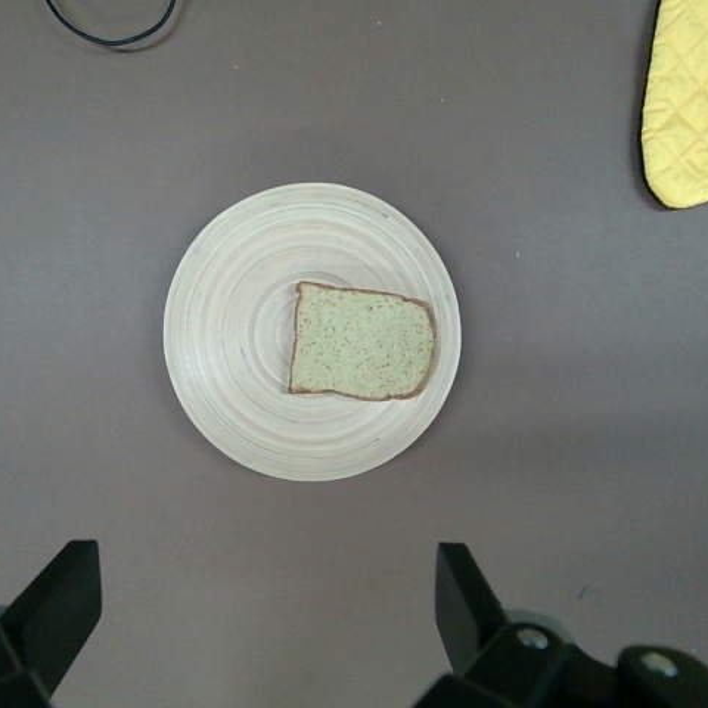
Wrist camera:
In the end effector's own frame, reaching the bread takes a move of 0.07 m to the right, 0.04 m up and 0.42 m forward.
